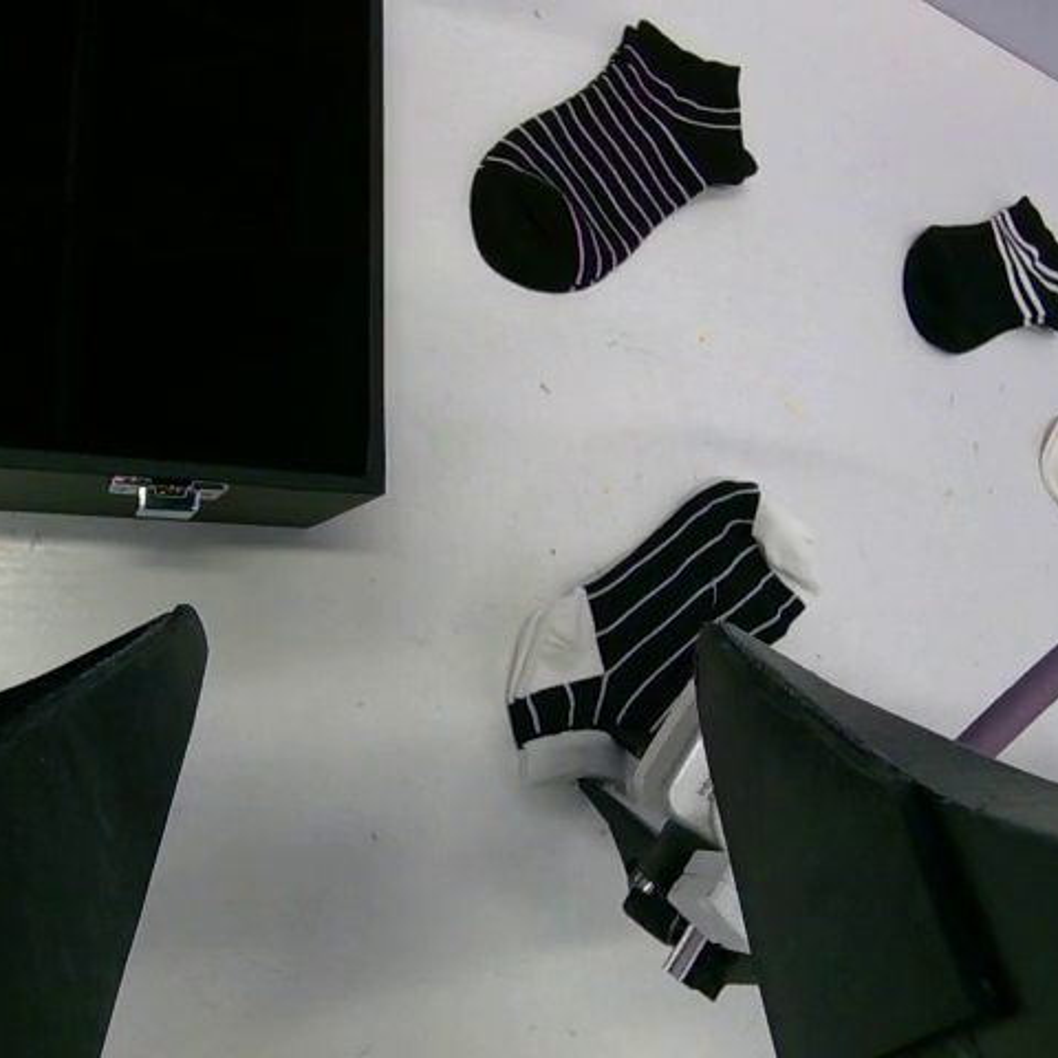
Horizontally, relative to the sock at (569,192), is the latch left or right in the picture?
left
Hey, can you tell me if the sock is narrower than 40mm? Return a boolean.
False
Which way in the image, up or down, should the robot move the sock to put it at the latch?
down
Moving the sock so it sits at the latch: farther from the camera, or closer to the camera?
closer
